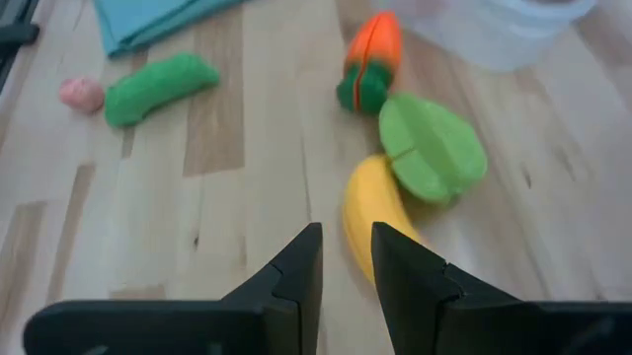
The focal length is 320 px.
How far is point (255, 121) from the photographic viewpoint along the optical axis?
24.5 cm

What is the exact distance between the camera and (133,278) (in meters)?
0.203

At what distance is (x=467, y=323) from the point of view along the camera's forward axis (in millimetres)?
50

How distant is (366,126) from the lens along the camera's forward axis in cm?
23.1

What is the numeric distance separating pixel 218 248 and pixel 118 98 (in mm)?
141

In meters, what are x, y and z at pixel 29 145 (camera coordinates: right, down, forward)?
(-0.238, -0.028, 0.262)

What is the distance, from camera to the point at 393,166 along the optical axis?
18.2cm

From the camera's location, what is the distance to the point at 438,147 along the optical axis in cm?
17.7

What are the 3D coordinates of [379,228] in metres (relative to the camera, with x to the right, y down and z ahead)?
(0.019, 0.015, 0.100)

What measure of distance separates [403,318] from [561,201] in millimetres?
172

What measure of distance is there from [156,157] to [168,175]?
0.81 inches

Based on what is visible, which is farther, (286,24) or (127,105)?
(286,24)

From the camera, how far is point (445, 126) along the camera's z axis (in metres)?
0.184

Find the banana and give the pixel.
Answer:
(380, 218)

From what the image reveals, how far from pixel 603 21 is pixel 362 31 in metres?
0.190

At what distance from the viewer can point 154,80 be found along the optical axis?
243 mm

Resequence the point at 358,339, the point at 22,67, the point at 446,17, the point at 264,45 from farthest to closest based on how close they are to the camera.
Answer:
1. the point at 22,67
2. the point at 264,45
3. the point at 446,17
4. the point at 358,339

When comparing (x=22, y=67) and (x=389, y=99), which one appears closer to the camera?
(x=389, y=99)
